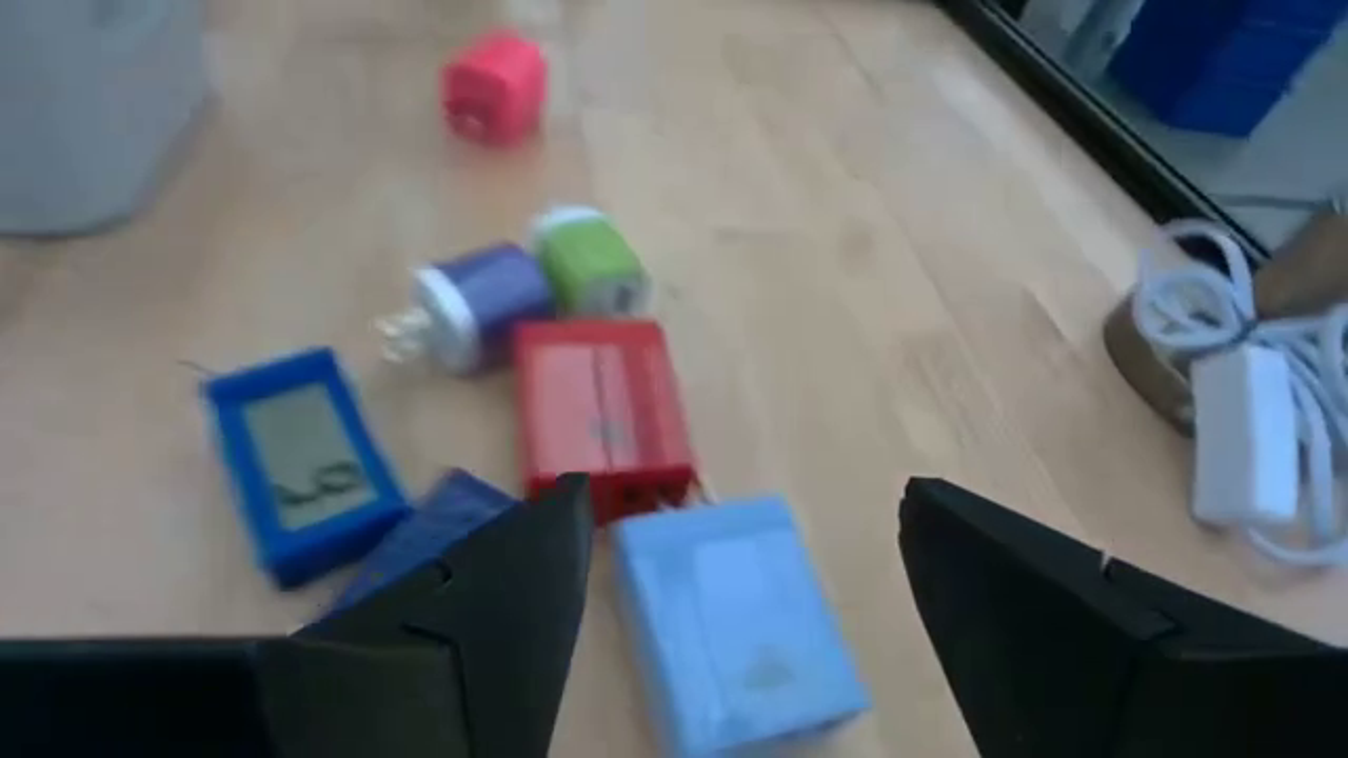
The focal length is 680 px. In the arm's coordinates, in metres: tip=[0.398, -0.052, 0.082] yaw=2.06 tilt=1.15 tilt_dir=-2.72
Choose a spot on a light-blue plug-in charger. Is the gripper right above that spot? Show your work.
Light-blue plug-in charger: pixel (742, 649)
Where the gripper would land: (690, 648)
Error right in the picture ≈ 0.012 m
Error up in the picture ≈ 0.001 m
Picture right, in the arm's axes = (cos(yaw), sin(yaw)) = (cos(2.06), sin(2.06)) = (-0.470, 0.883)
Picture up, in the arm's axes = (-sin(yaw), cos(yaw)) = (-0.883, -0.470)
Move = error right × picture right + error up × picture up = 0.012 × (-0.470, 0.883) + 0.001 × (-0.883, -0.470) = (-0.007, 0.010) m
New position = tip + move = (0.398, -0.052) + (-0.007, 0.010) = (0.391, -0.042) m
Distance to move = √((-0.007)² + 0.010²) = 0.012 m
Lined up (within 0.02 m)? 0.012 < 0.02, so yes
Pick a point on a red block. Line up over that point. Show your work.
Red block: pixel (601, 409)
Where the gripper would land: (690, 648)
Error right in the picture ≈ -0.025 m
Error up in the picture ≈ 0.063 m
Picture right, in the arm's axes = (cos(yaw), sin(yaw)) = (cos(2.06), sin(2.06)) = (-0.470, 0.883)
Picture up, in the arm's axes = (-sin(yaw), cos(yaw)) = (-0.883, -0.470)
Move = error right × picture right + error up × picture up = -0.025 × (-0.470, 0.883) + 0.063 × (-0.883, -0.470) = (-0.044, -0.052) m
New position = tip + move = (0.398, -0.052) + (-0.044, -0.052) = (0.354, -0.104) m
Distance to move = √((-0.044)² + (-0.052)²) = 0.068 m
Lined up already (within 0.02 m)? 0.068 ≥ 0.02, so no
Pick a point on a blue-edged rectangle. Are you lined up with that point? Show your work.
Blue-edged rectangle: pixel (316, 487)
Where the gripper would land: (690, 648)
Error right in the picture ≈ -0.095 m
Error up in the picture ≈ 0.040 m
Picture right, in the arm's axes = (cos(yaw), sin(yaw)) = (cos(2.06), sin(2.06)) = (-0.470, 0.883)
Picture up, in the arm's axes = (-sin(yaw), cos(yaw)) = (-0.883, -0.470)
Move = error right × picture right + error up × picture up = -0.095 × (-0.470, 0.883) + 0.040 × (-0.883, -0.470) = (0.009, -0.103) m
New position = tip + move = (0.398, -0.052) + (0.009, -0.103) = (0.407, -0.155) m
Distance to move = √(0.009² + (-0.103)²) = 0.103 m
Lined up (within 0.02 m)? 0.103 ≥ 0.02, so no
